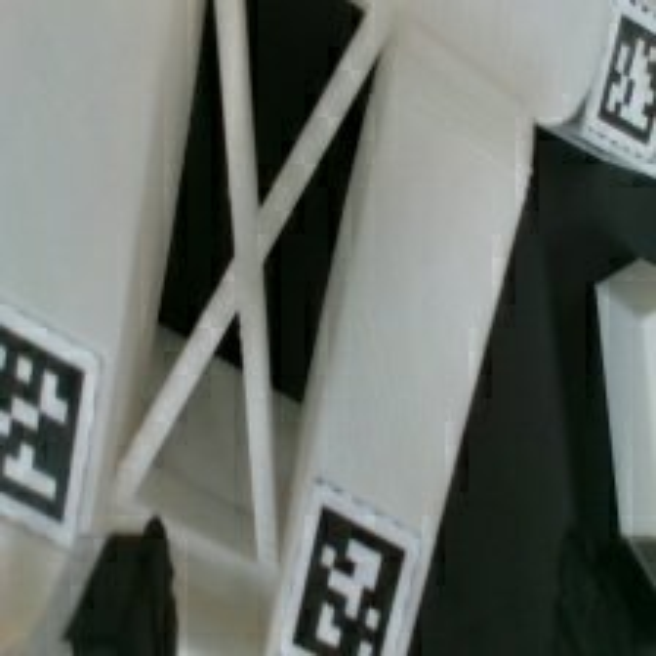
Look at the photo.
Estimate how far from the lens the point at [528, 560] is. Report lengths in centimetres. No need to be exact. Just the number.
22

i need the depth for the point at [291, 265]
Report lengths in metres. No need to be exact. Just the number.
0.19

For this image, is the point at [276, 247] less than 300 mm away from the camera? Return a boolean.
True

